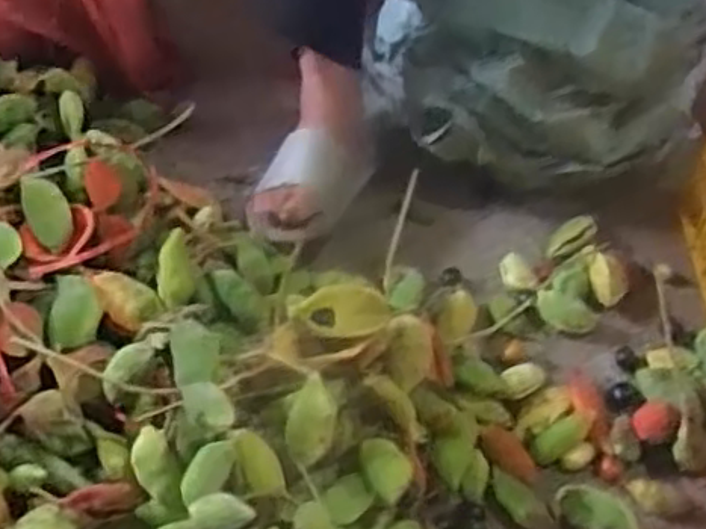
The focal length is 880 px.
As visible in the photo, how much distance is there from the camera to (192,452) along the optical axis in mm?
745

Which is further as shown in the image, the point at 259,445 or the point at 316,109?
the point at 316,109

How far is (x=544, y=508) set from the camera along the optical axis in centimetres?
79.7

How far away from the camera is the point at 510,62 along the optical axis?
101.8cm

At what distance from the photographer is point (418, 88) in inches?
42.75

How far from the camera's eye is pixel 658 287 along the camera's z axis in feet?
3.310

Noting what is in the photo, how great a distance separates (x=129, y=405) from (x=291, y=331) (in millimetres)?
164

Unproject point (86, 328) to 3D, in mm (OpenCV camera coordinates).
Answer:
(-260, 63, 857)

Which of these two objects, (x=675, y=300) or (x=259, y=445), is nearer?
(x=259, y=445)

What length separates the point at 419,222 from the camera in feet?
3.669

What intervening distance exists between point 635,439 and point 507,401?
0.436 ft

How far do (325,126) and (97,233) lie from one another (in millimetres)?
311

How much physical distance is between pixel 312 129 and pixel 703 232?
0.480 meters

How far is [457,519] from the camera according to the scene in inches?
31.83

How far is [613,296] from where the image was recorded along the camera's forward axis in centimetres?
100.5

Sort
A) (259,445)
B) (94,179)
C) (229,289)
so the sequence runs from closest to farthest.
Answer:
(259,445), (229,289), (94,179)

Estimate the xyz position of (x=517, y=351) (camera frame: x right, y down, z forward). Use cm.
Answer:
(18.3, 9.6, 96.5)

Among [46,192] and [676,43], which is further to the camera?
[676,43]

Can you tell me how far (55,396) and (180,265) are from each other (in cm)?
18.8

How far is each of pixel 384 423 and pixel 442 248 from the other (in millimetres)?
339

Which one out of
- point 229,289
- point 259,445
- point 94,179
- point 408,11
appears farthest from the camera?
point 408,11

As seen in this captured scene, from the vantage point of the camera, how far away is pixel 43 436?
2.643 ft

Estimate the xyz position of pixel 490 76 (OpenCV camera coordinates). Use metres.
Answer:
(0.160, -0.218, 1.025)
